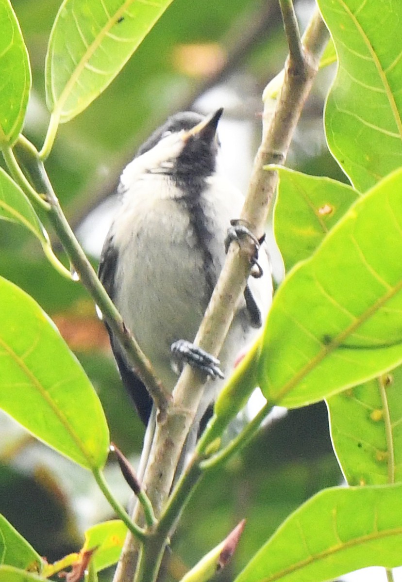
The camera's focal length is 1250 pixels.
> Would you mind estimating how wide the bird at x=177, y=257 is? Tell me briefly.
roughly 4.5 cm
